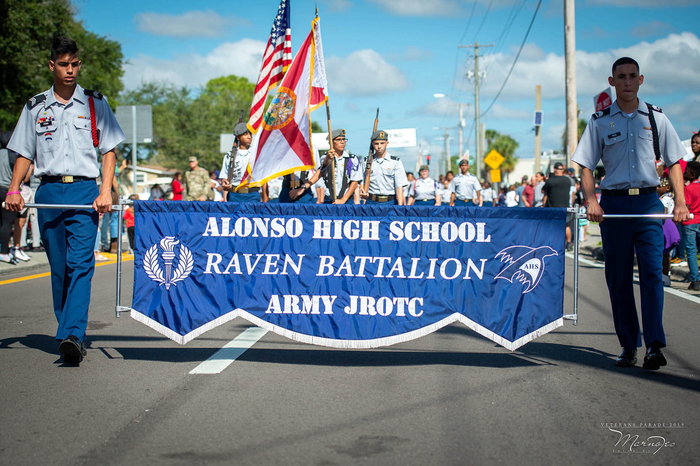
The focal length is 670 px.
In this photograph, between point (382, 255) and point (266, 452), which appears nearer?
point (266, 452)

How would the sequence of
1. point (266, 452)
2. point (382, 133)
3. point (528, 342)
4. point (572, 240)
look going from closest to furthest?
point (266, 452) < point (528, 342) < point (382, 133) < point (572, 240)

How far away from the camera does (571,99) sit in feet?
58.3

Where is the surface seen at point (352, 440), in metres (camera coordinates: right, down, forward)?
(0.01, 1.05, 3.40)

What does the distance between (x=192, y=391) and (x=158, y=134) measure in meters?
64.2

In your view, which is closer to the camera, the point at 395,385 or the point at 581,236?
the point at 395,385

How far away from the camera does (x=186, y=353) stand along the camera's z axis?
541 centimetres

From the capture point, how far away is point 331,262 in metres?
5.01

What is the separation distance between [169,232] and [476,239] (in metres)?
2.29

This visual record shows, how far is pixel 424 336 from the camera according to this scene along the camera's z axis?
609 centimetres

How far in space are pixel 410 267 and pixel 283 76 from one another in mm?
2807

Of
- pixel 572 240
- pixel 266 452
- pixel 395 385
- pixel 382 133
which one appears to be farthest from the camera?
pixel 572 240

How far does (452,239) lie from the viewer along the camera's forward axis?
4945 mm

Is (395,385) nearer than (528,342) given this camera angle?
Yes

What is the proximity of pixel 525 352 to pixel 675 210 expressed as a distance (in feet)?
5.22

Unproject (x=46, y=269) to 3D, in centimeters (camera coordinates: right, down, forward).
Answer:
(-575, 68, 1277)

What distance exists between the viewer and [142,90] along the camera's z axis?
2805 inches

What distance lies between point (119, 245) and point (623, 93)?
157 inches

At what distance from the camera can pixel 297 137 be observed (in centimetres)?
639

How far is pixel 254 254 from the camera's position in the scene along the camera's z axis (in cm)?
505

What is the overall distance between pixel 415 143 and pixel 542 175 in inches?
1535

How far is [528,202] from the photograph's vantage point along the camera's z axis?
2238 centimetres

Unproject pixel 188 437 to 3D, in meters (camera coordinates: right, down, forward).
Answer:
(-0.82, 1.04, 3.44)
